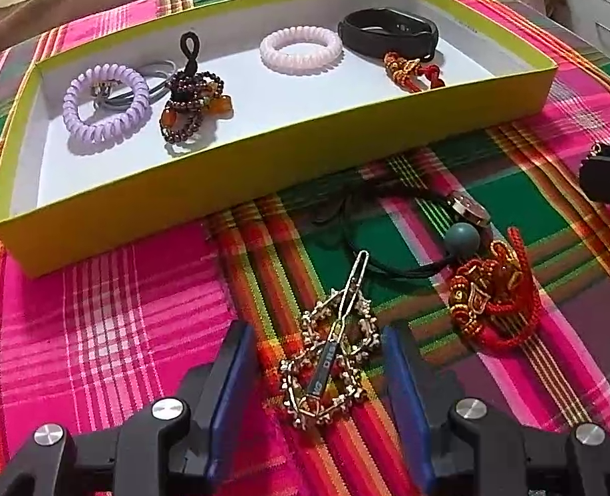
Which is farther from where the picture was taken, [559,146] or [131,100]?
[131,100]

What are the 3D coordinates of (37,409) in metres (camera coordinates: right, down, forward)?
(-0.093, 0.057, 0.112)

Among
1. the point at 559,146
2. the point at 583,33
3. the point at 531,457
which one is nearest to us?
the point at 531,457

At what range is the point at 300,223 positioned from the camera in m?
0.158

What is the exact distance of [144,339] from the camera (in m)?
0.130

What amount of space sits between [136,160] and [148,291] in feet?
0.244

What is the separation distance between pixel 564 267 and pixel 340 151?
4.12 inches

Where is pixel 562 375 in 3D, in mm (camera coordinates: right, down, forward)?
(88, 45, 116)

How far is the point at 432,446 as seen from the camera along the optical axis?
72mm

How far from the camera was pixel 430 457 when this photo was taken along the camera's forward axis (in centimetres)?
7.0

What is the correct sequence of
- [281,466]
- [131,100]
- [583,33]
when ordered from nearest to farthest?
[281,466] < [131,100] < [583,33]

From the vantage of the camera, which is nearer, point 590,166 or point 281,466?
point 281,466

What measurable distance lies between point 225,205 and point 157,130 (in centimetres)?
7.0

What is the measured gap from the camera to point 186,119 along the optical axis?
0.595 ft

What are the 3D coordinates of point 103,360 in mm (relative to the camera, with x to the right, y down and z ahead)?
(-69, 39, 124)

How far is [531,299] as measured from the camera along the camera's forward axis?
12.4cm

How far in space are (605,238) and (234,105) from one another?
0.195 metres

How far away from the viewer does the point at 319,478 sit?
104mm

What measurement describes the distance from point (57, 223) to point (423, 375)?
12.8cm

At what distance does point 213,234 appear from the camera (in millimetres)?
156

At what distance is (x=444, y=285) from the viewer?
5.51 inches

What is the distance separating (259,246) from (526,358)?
104 millimetres

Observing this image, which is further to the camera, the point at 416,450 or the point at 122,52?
the point at 122,52
